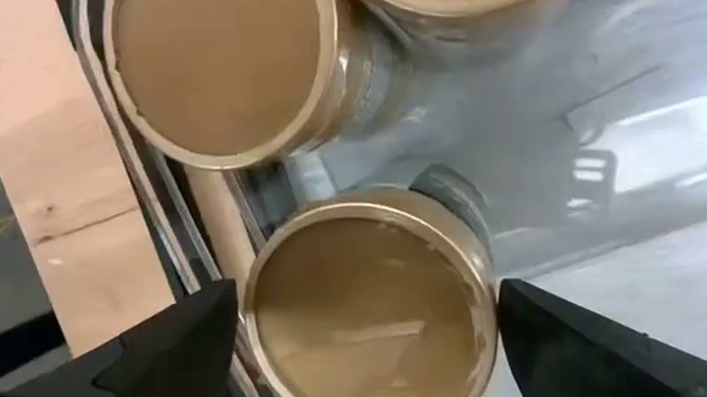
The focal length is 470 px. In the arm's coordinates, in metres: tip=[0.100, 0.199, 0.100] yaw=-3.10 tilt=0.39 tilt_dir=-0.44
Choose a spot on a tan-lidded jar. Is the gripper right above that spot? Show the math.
Tan-lidded jar: at (370, 320)
Going straight down, the gripper lands at: (372, 302)
Error right in the image ≈ 0.001 m
Error up in the image ≈ -0.002 m
Image right, in the arm's axes = (cos(yaw), sin(yaw)) = (cos(-3.10), sin(-3.10)) = (-0.999, -0.042)
Image up, in the arm's axes = (-sin(yaw), cos(yaw)) = (0.042, -0.999)
Move = error right * image right + error up * image up = 0.001 * (-0.999, -0.042) + (-0.002) * (0.042, -0.999) = (-0.001, 0.002) m
Goal = tip + move = (0.100, 0.199) + (-0.001, 0.002) = (0.099, 0.201) m
Distance to move = sqrt((-0.001)^2 + 0.002^2) = 0.002 m
Lined up (within 0.02 m)? 0.002 < 0.02, so yes
